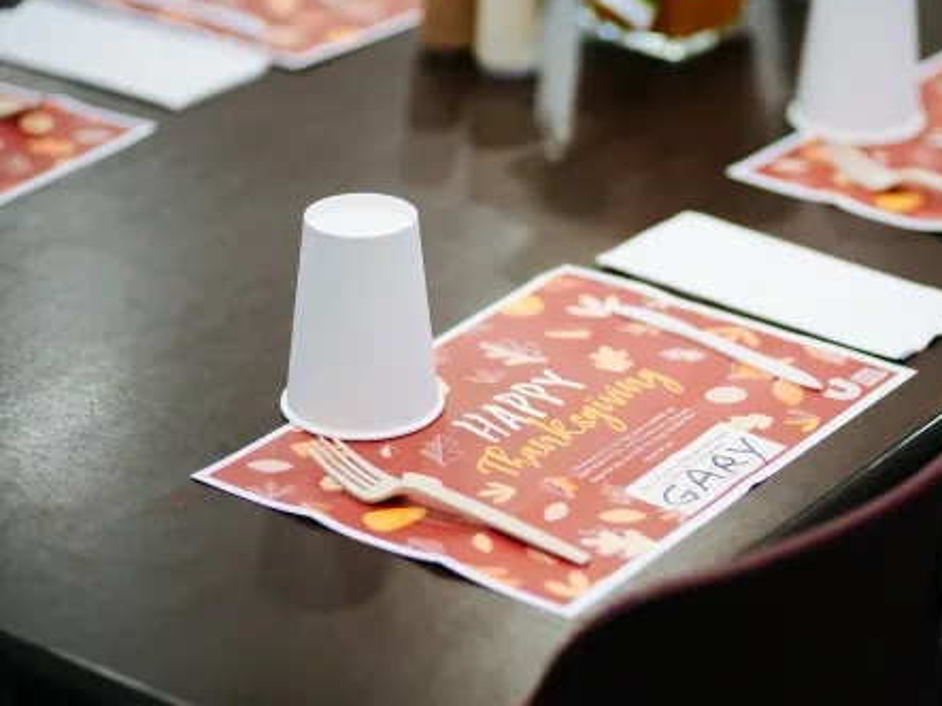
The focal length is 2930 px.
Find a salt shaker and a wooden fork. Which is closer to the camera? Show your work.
Salt shaker: pixel (509, 3), depth ≈ 189.6 cm
Wooden fork: pixel (430, 494), depth ≈ 140.3 cm
Depths: 140.3 < 189.6
Closer to the camera: wooden fork
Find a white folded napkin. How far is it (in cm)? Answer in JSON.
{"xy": [789, 286], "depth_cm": 163.7}
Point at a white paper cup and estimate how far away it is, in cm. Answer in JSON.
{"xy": [362, 324], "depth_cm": 143.6}
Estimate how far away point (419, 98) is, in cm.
189.6
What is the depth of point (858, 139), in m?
1.843
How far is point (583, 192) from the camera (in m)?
1.762
